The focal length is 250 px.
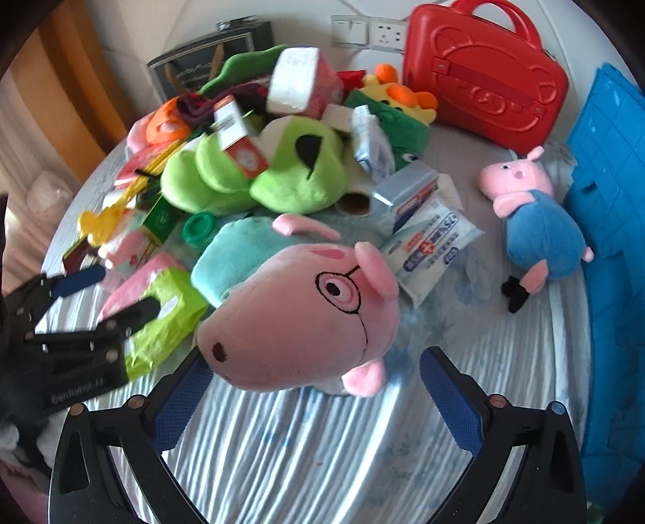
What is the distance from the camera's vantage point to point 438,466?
0.160 meters

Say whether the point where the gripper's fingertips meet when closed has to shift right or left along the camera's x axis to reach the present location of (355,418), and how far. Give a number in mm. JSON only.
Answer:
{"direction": "right", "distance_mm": 32}

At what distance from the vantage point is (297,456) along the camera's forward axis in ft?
0.583

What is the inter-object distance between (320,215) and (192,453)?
29.8 cm

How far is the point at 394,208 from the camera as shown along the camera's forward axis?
220 mm

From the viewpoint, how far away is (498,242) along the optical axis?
252 millimetres

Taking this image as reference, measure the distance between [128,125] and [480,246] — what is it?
90.9 centimetres

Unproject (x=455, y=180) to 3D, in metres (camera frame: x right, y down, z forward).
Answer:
(0.197, -0.134, 0.296)

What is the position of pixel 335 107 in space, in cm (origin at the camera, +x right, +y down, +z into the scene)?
(2.1, -19.5, 24.2)

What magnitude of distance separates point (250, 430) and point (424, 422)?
6.26 inches

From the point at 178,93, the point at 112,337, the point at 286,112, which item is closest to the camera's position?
the point at 112,337

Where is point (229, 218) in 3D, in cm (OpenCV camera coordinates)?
(-10.7, -7.0, 28.5)

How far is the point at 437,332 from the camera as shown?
0.709 ft

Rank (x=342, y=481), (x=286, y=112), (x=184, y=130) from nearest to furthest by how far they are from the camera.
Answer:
(x=342, y=481), (x=286, y=112), (x=184, y=130)

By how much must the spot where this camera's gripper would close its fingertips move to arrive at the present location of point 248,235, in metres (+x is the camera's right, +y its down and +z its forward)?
(-0.052, -0.066, 0.050)

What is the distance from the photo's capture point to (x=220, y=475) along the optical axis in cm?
16.9

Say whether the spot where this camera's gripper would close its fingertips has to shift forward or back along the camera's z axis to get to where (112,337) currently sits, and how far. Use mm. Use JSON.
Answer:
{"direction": "back", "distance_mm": 31}

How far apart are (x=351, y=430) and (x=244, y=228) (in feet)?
0.630

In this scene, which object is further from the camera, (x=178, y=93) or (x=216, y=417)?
(x=178, y=93)

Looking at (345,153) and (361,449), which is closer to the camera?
(361,449)

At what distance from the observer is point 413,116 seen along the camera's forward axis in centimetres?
25.2

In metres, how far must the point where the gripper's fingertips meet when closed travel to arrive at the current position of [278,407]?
0.113

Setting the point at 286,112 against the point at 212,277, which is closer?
the point at 212,277

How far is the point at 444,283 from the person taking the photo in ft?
0.776

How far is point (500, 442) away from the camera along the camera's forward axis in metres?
0.044

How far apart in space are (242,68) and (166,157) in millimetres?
175

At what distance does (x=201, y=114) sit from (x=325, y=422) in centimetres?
38.8
